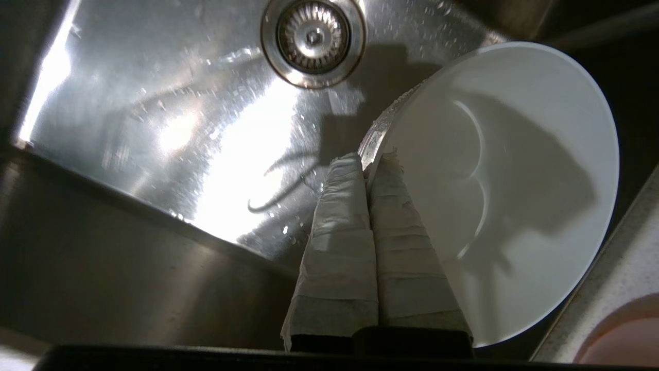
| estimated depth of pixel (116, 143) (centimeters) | 36.1 |
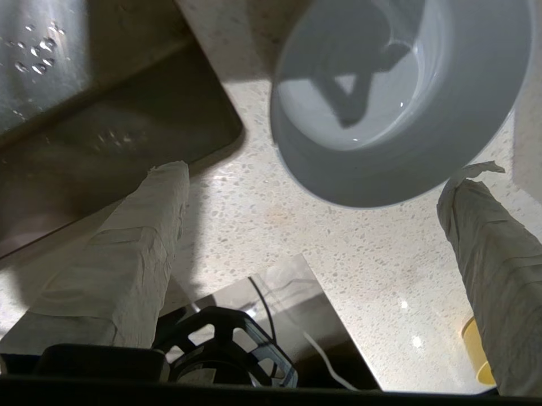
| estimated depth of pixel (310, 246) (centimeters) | 27.4 |
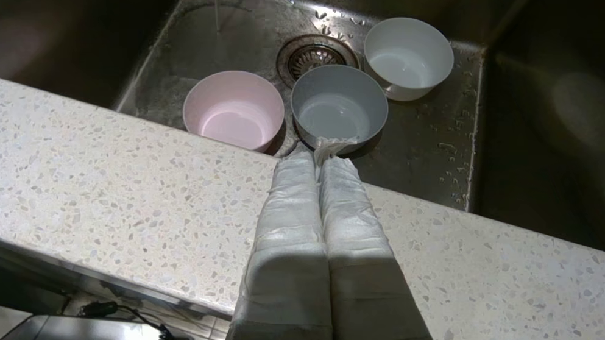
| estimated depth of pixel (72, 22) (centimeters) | 40.9 |
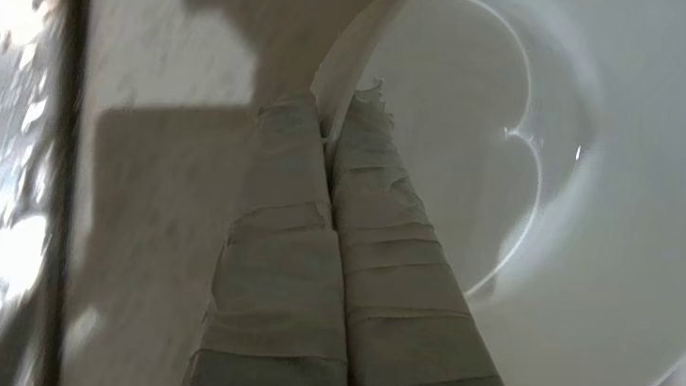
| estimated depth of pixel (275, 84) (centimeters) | 16.9 |
